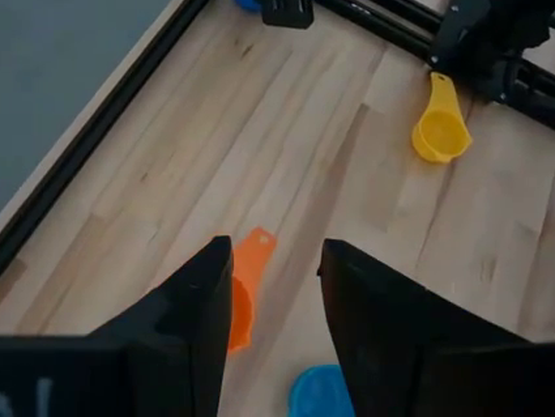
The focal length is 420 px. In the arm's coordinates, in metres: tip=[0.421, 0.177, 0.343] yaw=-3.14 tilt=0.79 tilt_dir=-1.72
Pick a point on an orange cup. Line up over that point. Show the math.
Orange cup: pixel (255, 251)
Where the gripper would land: (205, 348)
Error right in the image ≈ 0.044 m
Error up in the image ≈ 0.089 m
Image right, in the arm's axes = (cos(yaw), sin(yaw)) = (cos(-3.14), sin(-3.14)) = (-1.000, -0.002)
Image up, in the arm's axes = (-sin(yaw), cos(yaw)) = (0.002, -1.000)
Move = error right · image right + error up · image up = 0.044 · (-1.000, -0.002) + 0.089 · (0.002, -1.000) = (-0.044, -0.089) m
Target = tip + move = (0.421, 0.177) + (-0.044, -0.089) = (0.377, 0.088) m
Length of the move = √((-0.044)² + (-0.089)²) = 0.099 m
Already lined up (within 0.02 m)? 0.099 ≥ 0.02, so no
